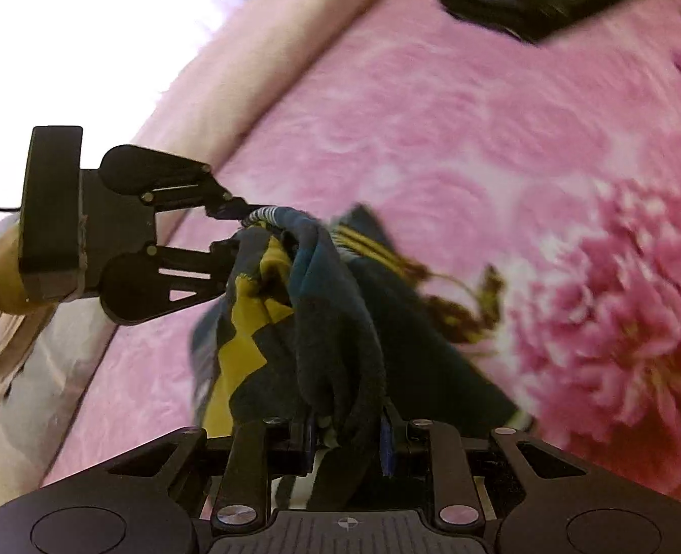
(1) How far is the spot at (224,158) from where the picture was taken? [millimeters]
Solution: Around 636 millimeters
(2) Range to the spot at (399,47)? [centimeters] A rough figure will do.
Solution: Around 51 centimeters
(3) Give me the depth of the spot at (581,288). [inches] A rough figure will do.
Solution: Around 9 inches
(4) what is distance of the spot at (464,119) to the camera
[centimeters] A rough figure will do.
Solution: Around 37 centimeters
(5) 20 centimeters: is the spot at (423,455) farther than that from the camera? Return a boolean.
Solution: False
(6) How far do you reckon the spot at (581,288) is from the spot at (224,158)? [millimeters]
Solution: Around 594 millimeters
